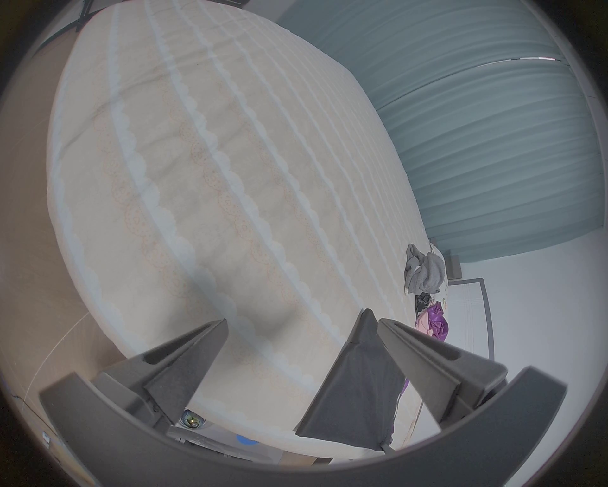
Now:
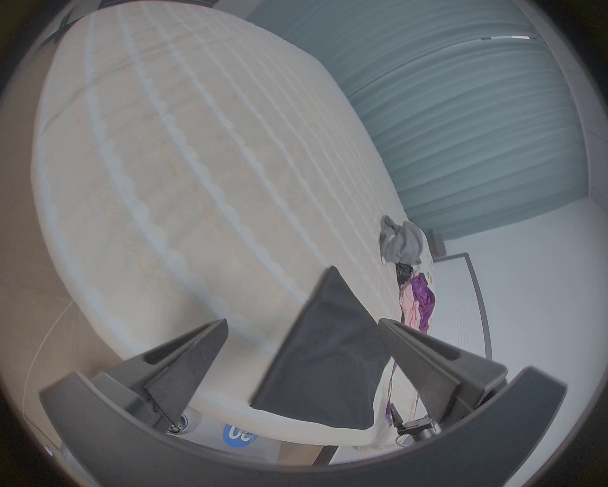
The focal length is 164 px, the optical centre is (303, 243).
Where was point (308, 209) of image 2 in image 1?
[353, 254]
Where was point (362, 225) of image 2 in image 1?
[392, 259]
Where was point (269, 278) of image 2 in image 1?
[321, 329]
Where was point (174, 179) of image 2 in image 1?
[238, 240]
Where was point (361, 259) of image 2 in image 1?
[389, 294]
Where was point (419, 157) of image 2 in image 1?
[443, 177]
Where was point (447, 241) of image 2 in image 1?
[464, 264]
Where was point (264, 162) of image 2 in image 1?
[318, 209]
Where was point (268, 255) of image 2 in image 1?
[321, 308]
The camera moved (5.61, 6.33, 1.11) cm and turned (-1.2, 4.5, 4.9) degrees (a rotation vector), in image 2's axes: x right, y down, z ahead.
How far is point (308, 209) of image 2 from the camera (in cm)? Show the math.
Same point in image 1: (353, 254)
Lens distortion: small
Corrected for the turn = (353, 254) rotated by (1.2, -4.5, -4.9) degrees = (340, 247)
Parallax in y = 247 - 209 = 38 px
Pixels from centre = 247 - 243 = 4 px
Depth = (focal length * move down - pixels from centre * move ahead) / parallax = (164 * 6.33 - 4 * 1.11) / 38 = (1038.12 - 4.44) / 38 = 1033.68 / 38 = 27.2 cm
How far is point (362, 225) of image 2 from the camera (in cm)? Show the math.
Same point in image 1: (392, 259)
Lens distortion: too large to triangulate
Estimated depth: about 42.3 cm
